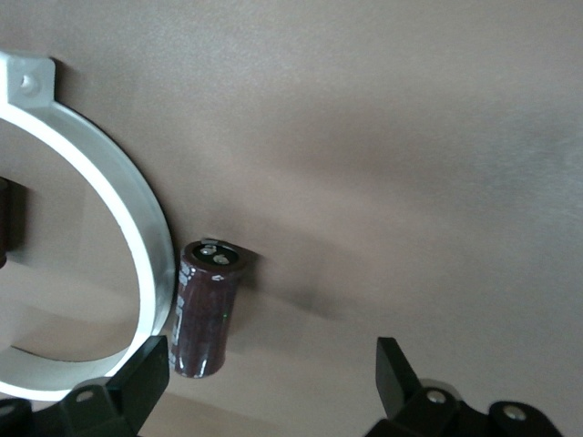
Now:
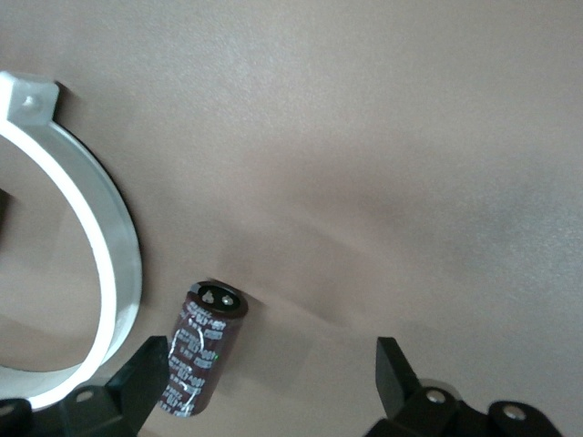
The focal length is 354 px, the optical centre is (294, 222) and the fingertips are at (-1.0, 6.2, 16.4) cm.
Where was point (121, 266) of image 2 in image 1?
[152, 242]
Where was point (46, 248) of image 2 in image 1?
[74, 237]
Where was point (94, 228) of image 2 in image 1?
[119, 206]
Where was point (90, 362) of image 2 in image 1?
[136, 345]
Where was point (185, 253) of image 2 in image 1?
[212, 219]
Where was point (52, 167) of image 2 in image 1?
[65, 147]
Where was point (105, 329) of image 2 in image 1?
[146, 309]
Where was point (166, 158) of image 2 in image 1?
[179, 122]
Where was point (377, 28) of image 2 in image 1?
out of view
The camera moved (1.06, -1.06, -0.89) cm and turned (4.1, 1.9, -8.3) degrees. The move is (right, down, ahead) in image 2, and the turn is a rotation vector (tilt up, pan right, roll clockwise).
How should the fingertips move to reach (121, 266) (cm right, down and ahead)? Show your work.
In image 1: (152, 242)
Lens distortion: small
Corrected for the turn = (152, 242) rotated by (-4.1, -1.9, 8.3) degrees = (134, 246)
Shift in y = 246 − 266 = -20 px
Pixels from centre = 246 − 222 = 24 px
Depth = (focal length × move down − pixels from centre × move ahead) / shift = (354 × (-1.06) − 24 × (-0.89)) / (-20) = (-375.24 − (-21.36)) / (-20) = -353.88 / (-20) = 17.7 cm
Right of the camera = (x − centre x) × depth / focal length = (121 − 294) × 17.7 / 354 = -8.7 cm
Down from the camera = (y − centre y) × depth / focal length = (266 − 222) × 17.7 / 354 = 2.2 cm
Offset = (right, down, depth) − fingertips = (-8.7, 2.2, 17.7) − (-1.0, 6.2, 16.4) = (-7.7, -4.0, 1.3) cm
Between the fingers? no
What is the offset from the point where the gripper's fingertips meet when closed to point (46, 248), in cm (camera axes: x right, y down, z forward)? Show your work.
In image 1: (74, 237)
Lens distortion: small
Corrected for the turn = (74, 237) rotated by (-4.1, -1.9, 8.3) degrees = (55, 229)
Shift in y = 229 − 248 = -19 px
Pixels from centre = 229 − 222 = 7 px
Depth = (focal length × move down − pixels from centre × move ahead) / shift = (354 × (-1.06) − 7 × (-0.89)) / (-19) = (-375.24 − (-6.23)) / (-19) = -369.01 / (-19) = 19.4 cm
Right of the camera = (x − centre x) × depth / focal length = (46 − 294) × 19.4 / 354 = -13.6 cm
Down from the camera = (y − centre y) × depth / focal length = (248 − 222) × 19.4 / 354 = 1.4 cm
Offset = (right, down, depth) − fingertips = (-13.6, 1.4, 19.4) − (-1.0, 6.2, 16.4) = (-12.6, -4.8, 3.0) cm
Between the fingers? no
